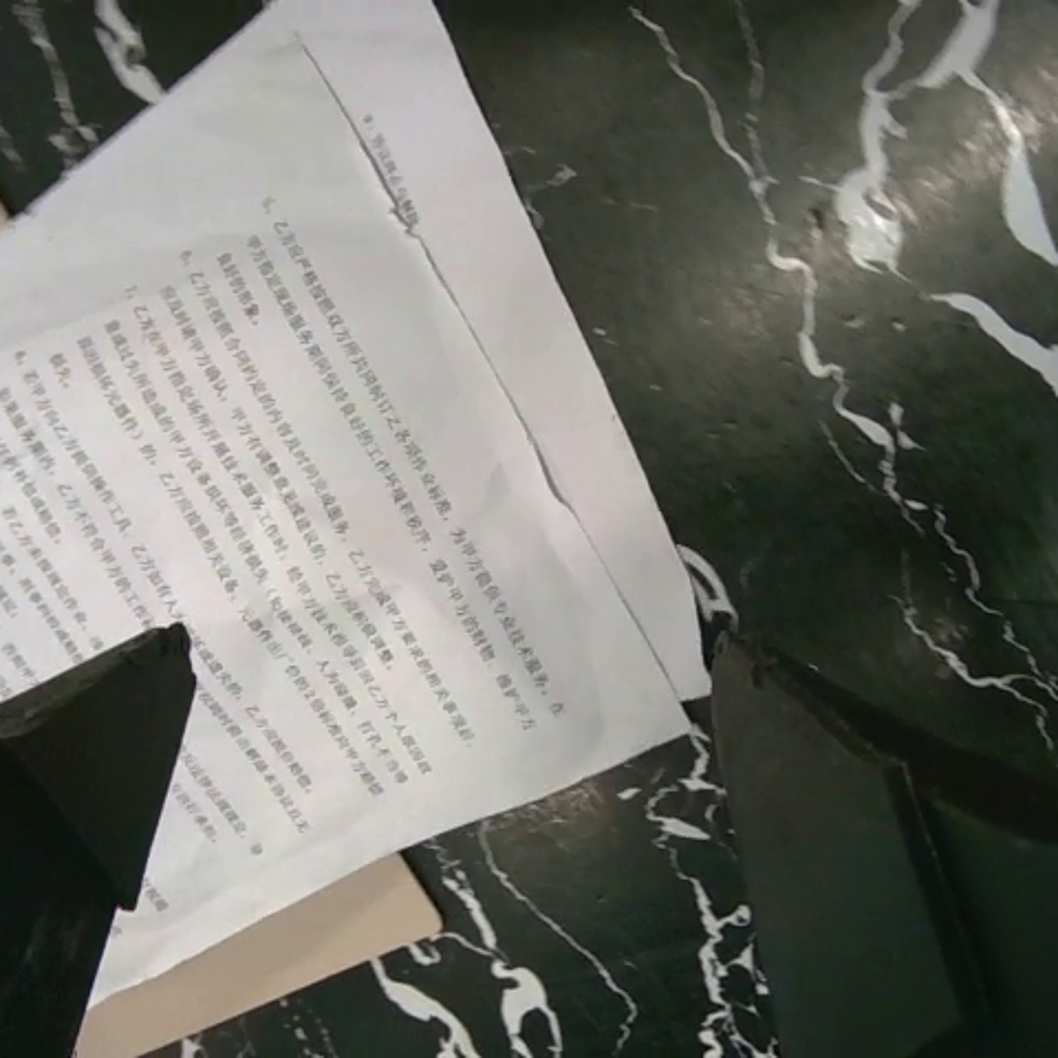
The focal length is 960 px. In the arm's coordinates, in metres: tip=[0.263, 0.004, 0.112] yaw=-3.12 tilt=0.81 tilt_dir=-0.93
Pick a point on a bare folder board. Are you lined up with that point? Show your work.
Bare folder board: at (371, 913)
Spot straight below the gripper: (669, 526)
Offset right in the picture ≈ -0.098 m
Offset up in the picture ≈ -0.145 m
Picture right, in the arm's axes = (cos(yaw), sin(yaw)) = (cos(-3.12), sin(-3.12)) = (-1.000, -0.022)
Picture up, in the arm's axes = (-sin(yaw), cos(yaw)) = (0.022, -1.000)
Move = offset right × picture right + offset up × picture up = -0.098 × (-1.000, -0.022) + (-0.145) × (0.022, -1.000) = (0.095, 0.147) m
New position = tip + move = (0.263, 0.004) + (0.095, 0.147) = (0.358, 0.151) m
Length of the move = √(0.095² + 0.147²) = 0.175 m
Lined up (within 0.02 m)? 0.175 ≥ 0.02, so no
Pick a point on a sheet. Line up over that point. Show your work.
Sheet: at (184, 428)
Spot straight below the gripper: (669, 526)
Offset right in the picture ≈ -0.148 m
Offset up in the picture ≈ 0.016 m
Picture right, in the arm's axes = (cos(yaw), sin(yaw)) = (cos(-3.12), sin(-3.12)) = (-1.000, -0.022)
Picture up, in the arm's axes = (-sin(yaw), cos(yaw)) = (0.022, -1.000)
Move = offset right × picture right + offset up × picture up = -0.148 × (-1.000, -0.022) + 0.016 × (0.022, -1.000) = (0.148, -0.013) m
New position = tip + move = (0.263, 0.004) + (0.148, -0.013) = (0.411, -0.009) m
Length of the move = √(0.148² + (-0.013)²) = 0.149 m
Lined up before the move (within 0.02 m)? 0.149 ≥ 0.02, so no
